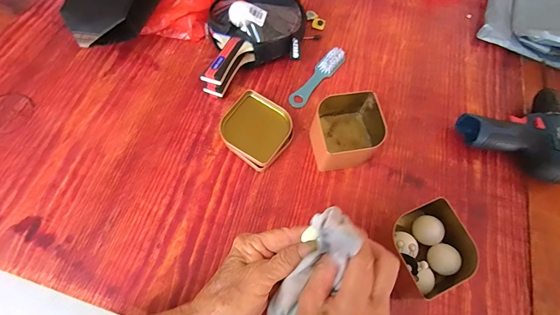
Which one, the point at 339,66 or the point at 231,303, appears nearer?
the point at 231,303

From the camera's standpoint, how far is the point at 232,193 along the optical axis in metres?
0.440

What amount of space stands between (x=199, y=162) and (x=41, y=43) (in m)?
0.360

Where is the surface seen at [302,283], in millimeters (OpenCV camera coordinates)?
(20, 107, 260)

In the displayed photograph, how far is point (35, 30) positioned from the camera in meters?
0.534

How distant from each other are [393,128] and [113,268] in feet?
1.513

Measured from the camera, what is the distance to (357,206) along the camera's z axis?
44.4 cm

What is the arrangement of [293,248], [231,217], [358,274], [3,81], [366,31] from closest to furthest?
[358,274] → [293,248] → [231,217] → [3,81] → [366,31]

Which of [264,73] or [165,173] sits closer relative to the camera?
[165,173]

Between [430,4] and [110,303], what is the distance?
2.568 ft

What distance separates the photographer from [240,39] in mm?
508

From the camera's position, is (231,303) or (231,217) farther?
(231,217)

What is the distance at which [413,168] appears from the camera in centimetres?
47.9

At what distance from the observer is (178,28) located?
1.759 ft

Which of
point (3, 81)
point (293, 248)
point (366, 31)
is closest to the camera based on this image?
point (293, 248)

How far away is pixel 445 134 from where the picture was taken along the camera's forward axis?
509 millimetres

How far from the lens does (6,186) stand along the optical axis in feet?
1.373

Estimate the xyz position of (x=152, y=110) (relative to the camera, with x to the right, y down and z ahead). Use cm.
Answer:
(-20.5, -7.6, 48.8)

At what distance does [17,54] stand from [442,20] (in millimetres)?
793

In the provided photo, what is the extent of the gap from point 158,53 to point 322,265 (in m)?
0.465

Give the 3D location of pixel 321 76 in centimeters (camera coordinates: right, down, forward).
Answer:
(7.3, -14.3, 53.3)

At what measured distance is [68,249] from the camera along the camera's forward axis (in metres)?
0.394

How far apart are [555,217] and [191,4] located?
67.3 centimetres
